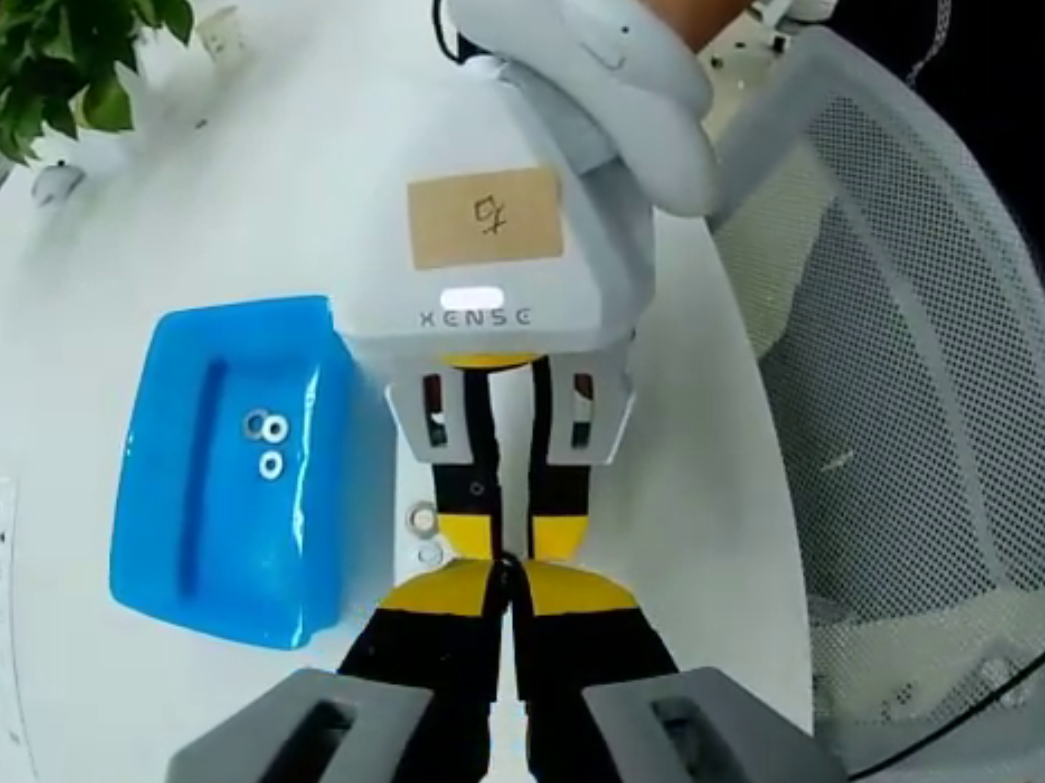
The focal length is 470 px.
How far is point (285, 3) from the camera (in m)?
0.622
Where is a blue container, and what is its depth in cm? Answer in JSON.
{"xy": [229, 553], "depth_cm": 20.9}
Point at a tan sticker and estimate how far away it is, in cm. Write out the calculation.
Location: (486, 218)
Opposite edges: (411, 225), (558, 211)
Size in the image = √((558 - 411)² + (225 - 211)²) = 148 px
Physical size ≈ 2.4 cm
Distance = focal length × physical size / size in the image = 470 × 2.4 / 148 = 7.6 cm
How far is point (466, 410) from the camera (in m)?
0.159
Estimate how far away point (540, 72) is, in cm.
6.8
